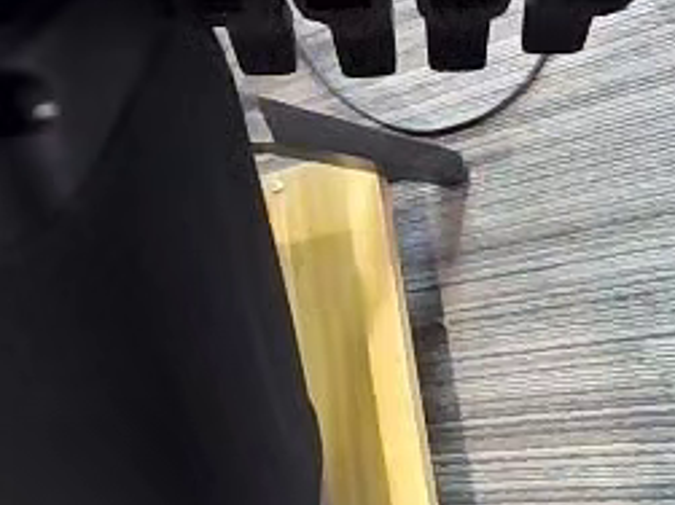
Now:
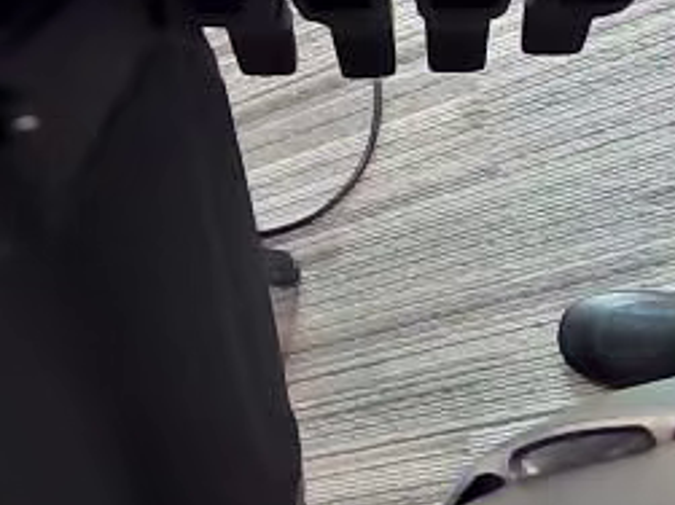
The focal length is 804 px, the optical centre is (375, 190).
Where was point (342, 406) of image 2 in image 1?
[508, 309]
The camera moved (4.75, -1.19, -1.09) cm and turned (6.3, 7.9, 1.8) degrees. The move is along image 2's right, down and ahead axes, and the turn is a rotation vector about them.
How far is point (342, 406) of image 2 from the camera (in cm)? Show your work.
In image 1: (508, 309)
Lens distortion: small
Without the rotation = (508, 309) rotated by (-6.3, -7.9, -1.8) degrees = (403, 396)
Disparity in x = 403 - 342 = 61 px
Pixels from centre = 403 - 375 = 28 px
Depth = (focal length × move right - pixels from centre × move ahead) / disparity = (804 × 4.75 - 28 × (-1.09)) / 61 = (3819 - (-30.52)) / 61 = 3849.52 / 61 = 63.1 cm
